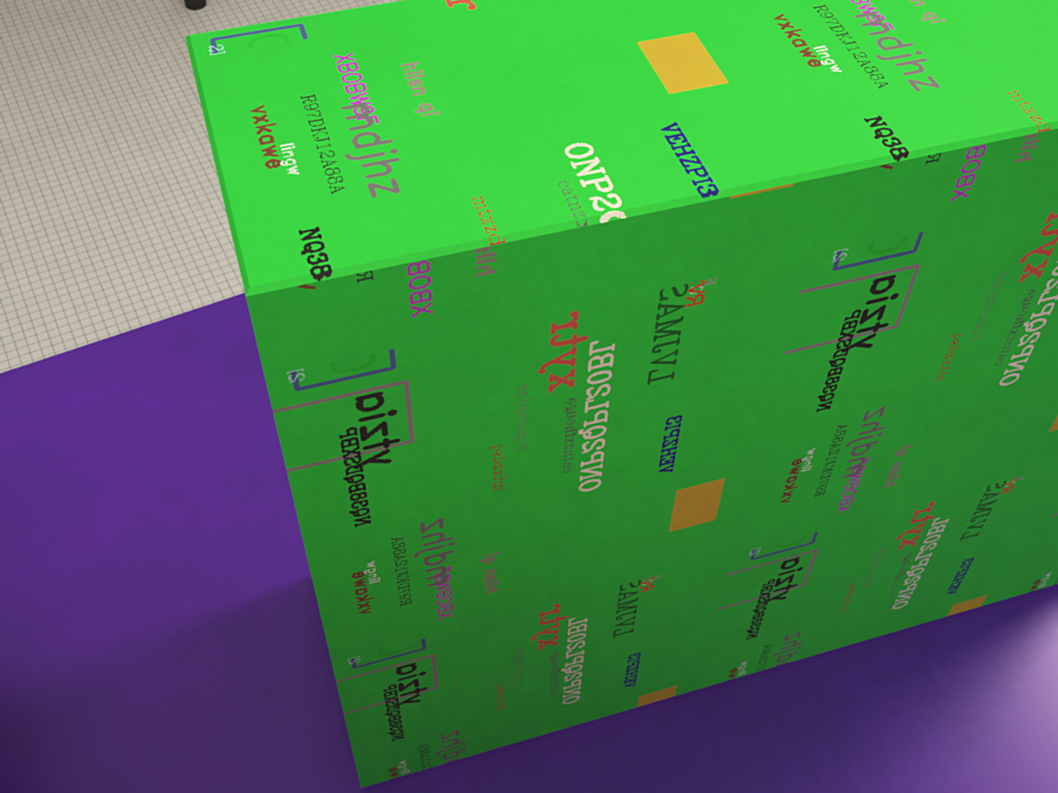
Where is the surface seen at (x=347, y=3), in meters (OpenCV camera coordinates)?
(-0.239, -0.520, 1.620)

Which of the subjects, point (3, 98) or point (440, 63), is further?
point (3, 98)

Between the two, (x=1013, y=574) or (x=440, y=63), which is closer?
(x=440, y=63)

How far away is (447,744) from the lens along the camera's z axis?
0.932ft

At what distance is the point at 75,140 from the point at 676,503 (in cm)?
135.9

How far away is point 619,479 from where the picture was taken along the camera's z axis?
0.222 meters

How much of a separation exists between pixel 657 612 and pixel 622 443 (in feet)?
0.218

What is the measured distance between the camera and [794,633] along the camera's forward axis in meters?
0.297

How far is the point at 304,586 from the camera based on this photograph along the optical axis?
12.72 inches

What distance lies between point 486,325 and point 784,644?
0.156 metres

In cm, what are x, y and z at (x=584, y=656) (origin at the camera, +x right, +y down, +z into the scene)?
(1.2, 5.8, 27.2)

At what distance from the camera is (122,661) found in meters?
0.308

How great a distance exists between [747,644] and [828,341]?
0.109m

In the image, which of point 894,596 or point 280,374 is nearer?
point 280,374

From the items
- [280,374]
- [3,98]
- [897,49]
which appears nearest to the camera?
[280,374]

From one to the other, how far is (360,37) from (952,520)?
170mm

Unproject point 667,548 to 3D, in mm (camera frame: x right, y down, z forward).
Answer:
(28, 31, 246)

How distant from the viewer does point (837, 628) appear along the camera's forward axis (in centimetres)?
30.3

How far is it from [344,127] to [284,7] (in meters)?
1.534

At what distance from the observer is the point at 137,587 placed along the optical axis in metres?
0.322

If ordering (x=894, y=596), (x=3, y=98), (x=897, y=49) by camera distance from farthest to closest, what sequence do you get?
(x=3, y=98), (x=894, y=596), (x=897, y=49)

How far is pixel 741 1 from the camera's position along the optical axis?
0.673 ft

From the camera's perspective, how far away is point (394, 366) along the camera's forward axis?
18.0 centimetres
